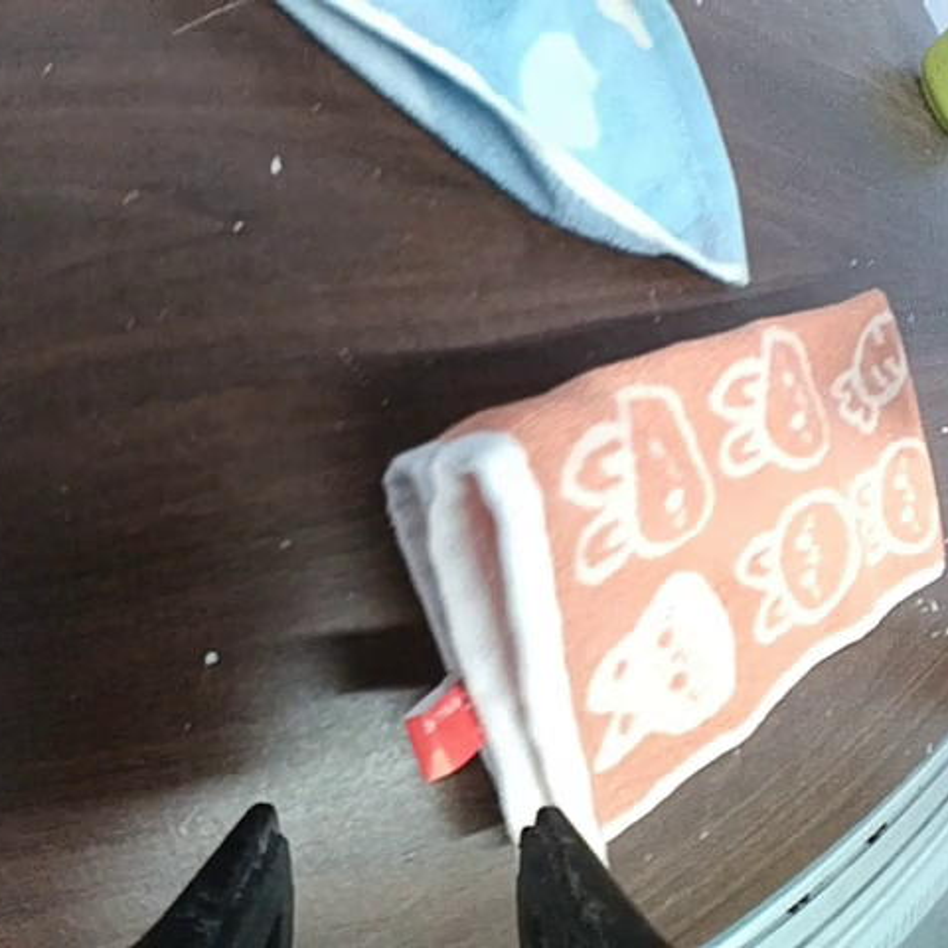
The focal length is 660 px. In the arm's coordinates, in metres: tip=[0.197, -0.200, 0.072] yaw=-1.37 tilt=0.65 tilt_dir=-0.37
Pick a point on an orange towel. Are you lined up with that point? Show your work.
Orange towel: pixel (642, 544)
Going straight down, the gripper lands at: (303, 739)
Error right in the picture ≈ 0.082 m
Error up in the picture ≈ 0.048 m
Picture right, in the arm's axes = (cos(yaw), sin(yaw)) = (cos(-1.37), sin(-1.37)) = (0.199, -0.980)
Picture up, in the arm's axes = (-sin(yaw), cos(yaw)) = (0.980, 0.199)
Move = error right · picture right + error up · picture up = 0.082 · (0.199, -0.980) + 0.048 · (0.980, 0.199) = (0.063, -0.071) m
Goal = tip + move = (0.197, -0.200) + (0.063, -0.071) = (0.260, -0.271) m
Length of the move = √(0.063² + (-0.071)²) = 0.095 m
Lined up (within 0.02 m)? 0.095 ≥ 0.02, so no
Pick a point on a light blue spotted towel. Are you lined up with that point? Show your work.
Light blue spotted towel: pixel (575, 99)
Going straight down, the gripper lands at: (303, 739)
Error right in the picture ≈ 0.081 m
Error up in the picture ≈ 0.193 m
Picture right, in the arm's axes = (cos(yaw), sin(yaw)) = (cos(-1.37), sin(-1.37)) = (0.199, -0.980)
Picture up, in the arm's axes = (-sin(yaw), cos(yaw)) = (0.980, 0.199)
Move = error right · picture right + error up · picture up = 0.081 · (0.199, -0.980) + 0.193 · (0.980, 0.199) = (0.205, -0.041) m
Goal = tip + move = (0.197, -0.200) + (0.205, -0.041) = (0.402, -0.241) m
Length of the move = √(0.205² + (-0.041)²) = 0.209 m
Lined up (within 0.02 m)? 0.209 ≥ 0.02, so no
